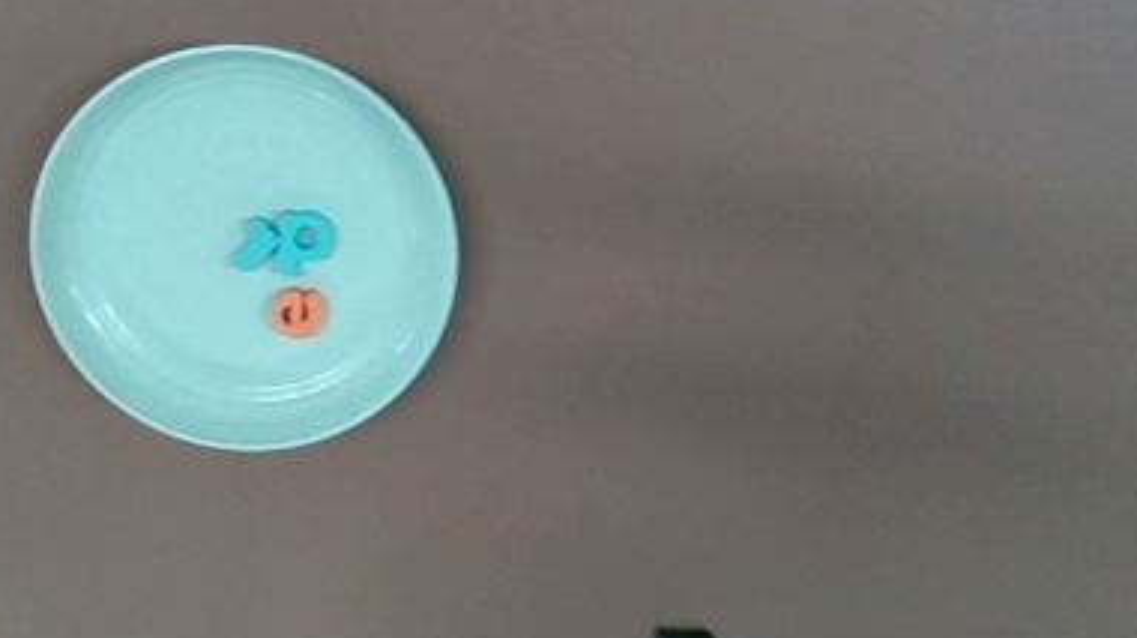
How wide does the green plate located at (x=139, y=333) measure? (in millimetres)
Just about 200 mm.
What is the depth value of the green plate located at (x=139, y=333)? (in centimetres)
Roughly 57.0 cm.
